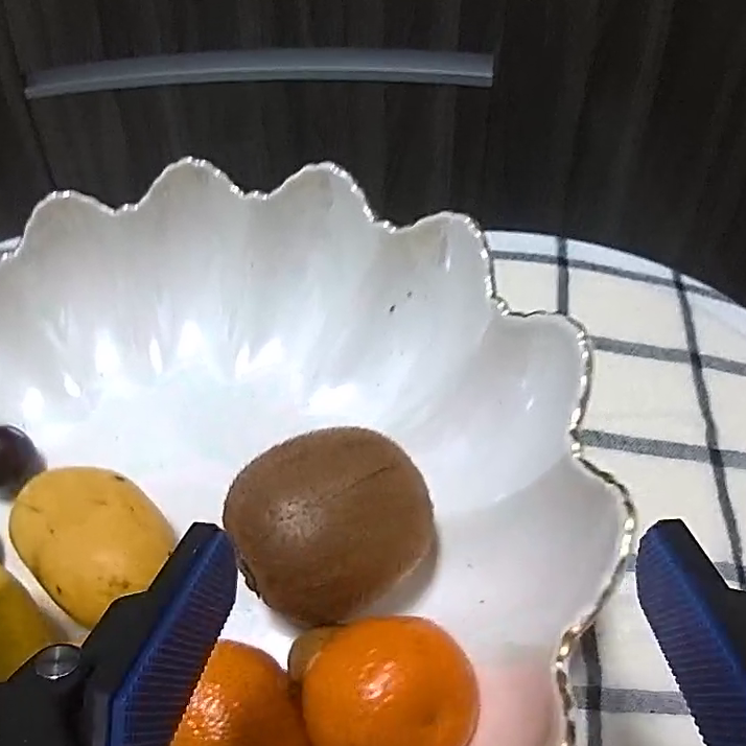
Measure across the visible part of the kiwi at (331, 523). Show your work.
Actual size ≈ 5.3 cm
Opposite edges: (280, 443), (378, 597)
Apparent size = √((378 − 280)² + (597 − 443)²) = 183 px
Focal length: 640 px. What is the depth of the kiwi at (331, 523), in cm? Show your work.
Distance = focal length × actual size / apparent size = 640 × 5.3 / 183 = 18.5 cm
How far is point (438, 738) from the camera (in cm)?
13.6
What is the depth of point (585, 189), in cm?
74.3
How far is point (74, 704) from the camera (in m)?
0.06
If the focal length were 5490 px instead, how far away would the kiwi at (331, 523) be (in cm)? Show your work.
Distance = focal length × actual size / apparent size = 5490 × 5.3 / 183 = 159.0 cm
